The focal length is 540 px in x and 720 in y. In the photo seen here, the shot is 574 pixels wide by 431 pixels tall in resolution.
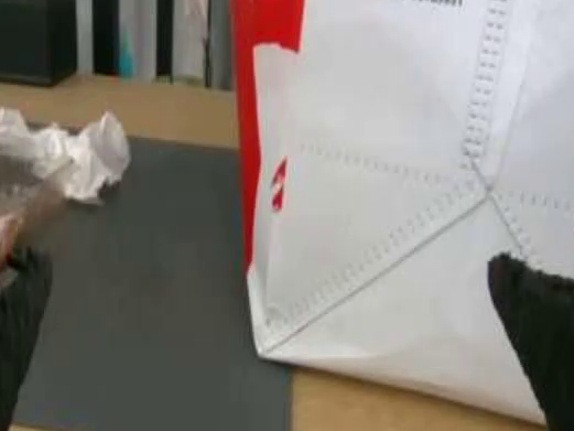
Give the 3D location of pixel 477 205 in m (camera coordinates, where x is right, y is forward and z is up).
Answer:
(0.091, 0.274, 0.003)

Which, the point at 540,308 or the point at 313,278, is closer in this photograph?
the point at 540,308

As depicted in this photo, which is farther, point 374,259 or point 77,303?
point 77,303

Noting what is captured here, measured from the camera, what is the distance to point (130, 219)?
44.4 cm

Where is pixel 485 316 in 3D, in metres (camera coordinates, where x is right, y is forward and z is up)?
(0.099, 0.282, -0.039)

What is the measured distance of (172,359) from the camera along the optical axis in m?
0.308

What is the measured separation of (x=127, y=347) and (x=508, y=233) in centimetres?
21.2

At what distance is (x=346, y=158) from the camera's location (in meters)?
0.288

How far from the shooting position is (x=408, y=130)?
0.910 feet

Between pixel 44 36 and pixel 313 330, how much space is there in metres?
0.632

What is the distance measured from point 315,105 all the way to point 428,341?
11.1 cm

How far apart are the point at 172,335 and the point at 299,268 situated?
0.289 ft

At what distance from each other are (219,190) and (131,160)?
4.18 inches

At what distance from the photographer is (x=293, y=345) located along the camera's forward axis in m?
0.310

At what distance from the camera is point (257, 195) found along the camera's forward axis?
32.5 centimetres

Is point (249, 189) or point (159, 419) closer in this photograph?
point (159, 419)

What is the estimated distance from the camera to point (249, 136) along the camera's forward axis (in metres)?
0.335

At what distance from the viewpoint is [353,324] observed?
29.9 centimetres

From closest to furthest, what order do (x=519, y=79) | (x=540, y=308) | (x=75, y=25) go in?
(x=540, y=308)
(x=519, y=79)
(x=75, y=25)

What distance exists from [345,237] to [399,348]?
54 mm

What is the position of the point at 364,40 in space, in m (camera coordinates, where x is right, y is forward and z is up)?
(0.037, 0.278, 0.065)

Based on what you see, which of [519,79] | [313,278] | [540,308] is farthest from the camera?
[313,278]

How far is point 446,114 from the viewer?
0.272 m
